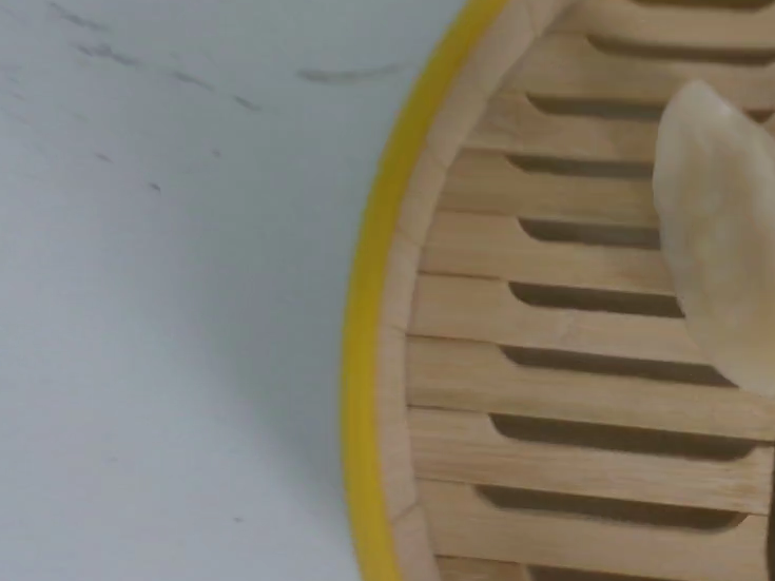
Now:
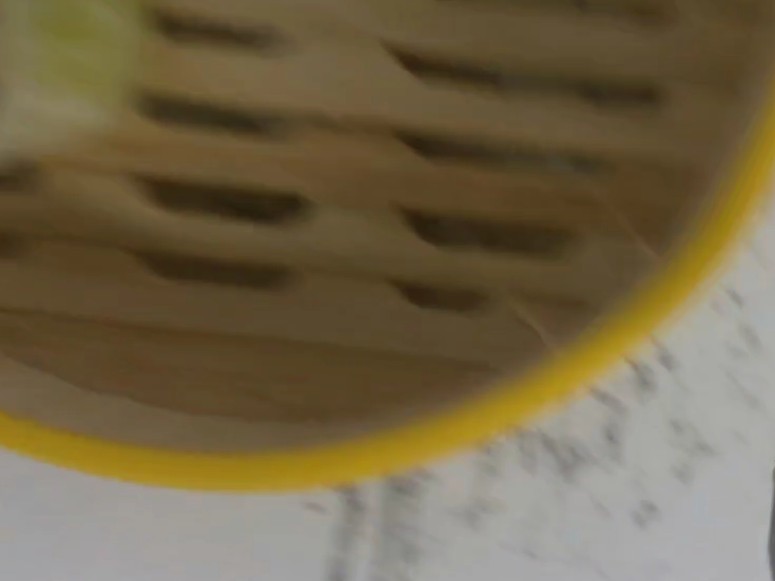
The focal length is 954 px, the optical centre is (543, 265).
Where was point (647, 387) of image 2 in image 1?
out of view
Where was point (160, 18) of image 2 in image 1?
out of view
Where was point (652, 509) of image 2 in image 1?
out of view
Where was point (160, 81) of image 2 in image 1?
out of view
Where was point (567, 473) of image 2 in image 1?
out of view
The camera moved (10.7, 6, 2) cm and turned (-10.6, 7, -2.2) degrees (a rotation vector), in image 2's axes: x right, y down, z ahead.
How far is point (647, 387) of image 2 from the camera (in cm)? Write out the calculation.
In image 1: out of view, so can't triangulate
Depth by eye ≈ 22.1 cm
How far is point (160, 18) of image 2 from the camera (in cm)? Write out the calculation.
In image 1: out of view, so can't triangulate
Depth by eye ≈ 17.6 cm
